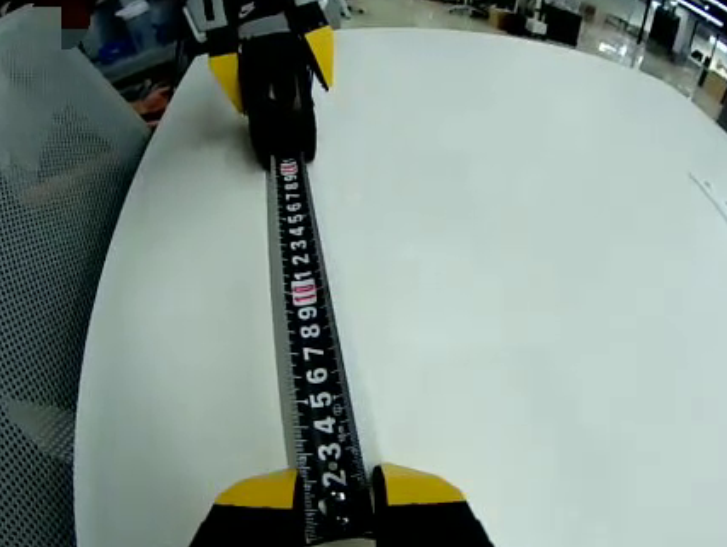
How far is the surface at (128, 372) from me, looking through this camera in centimeters?
Answer:
Approximately 14.2 cm.
Guess how far the blade at (303, 307) is from the lens. [centimeters]
Answer:
Its depth is about 15.3 cm.
i need the depth for the surface at (315, 416)
[centimeters]
Answer:
Somewhere near 11.9 cm.
Which would the camera see as farther away: the surface at (285, 312) or the surface at (489, 218)?
Answer:
Probably the surface at (489, 218).
At what distance from the camera does the surface at (138, 433) appear in centimeters?
Answer:
Its depth is about 12.4 cm.
Depth check: which is nearer the camera, the surface at (315, 421) or the surface at (528, 362)?
Answer:
Pretty sure it's the surface at (315, 421).
